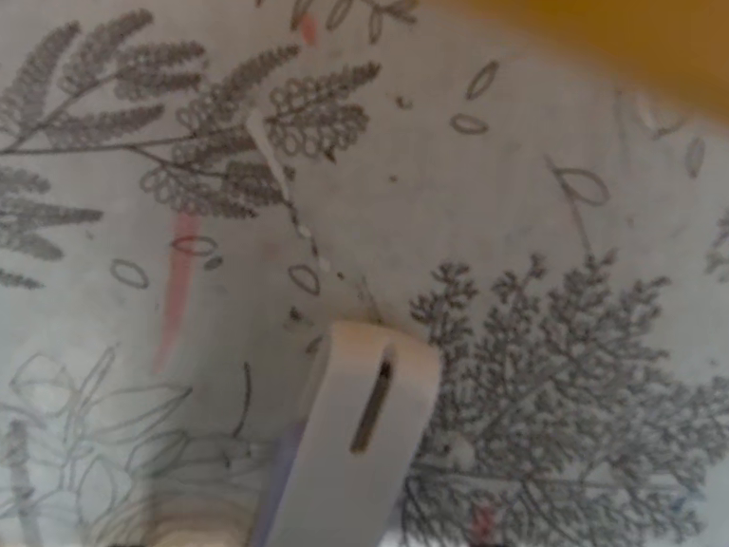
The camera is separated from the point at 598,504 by 111 millimeters.
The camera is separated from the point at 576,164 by 90 millimeters.
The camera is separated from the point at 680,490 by 111 millimeters.
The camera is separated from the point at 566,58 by 85 millimeters.
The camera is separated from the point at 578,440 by 106 millimeters.
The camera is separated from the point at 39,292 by 89 millimeters.
